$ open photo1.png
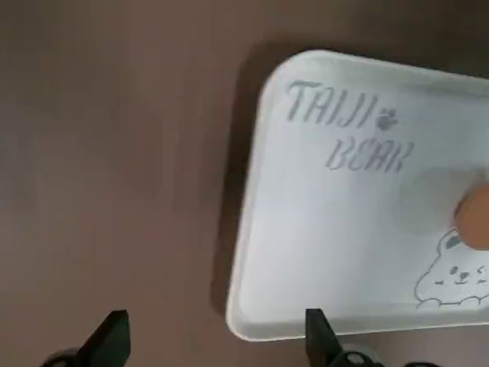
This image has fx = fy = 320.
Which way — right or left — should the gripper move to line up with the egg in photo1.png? right
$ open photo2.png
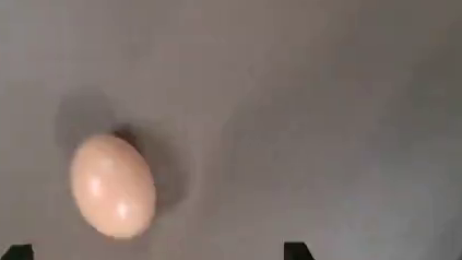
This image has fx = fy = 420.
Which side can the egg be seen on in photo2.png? left
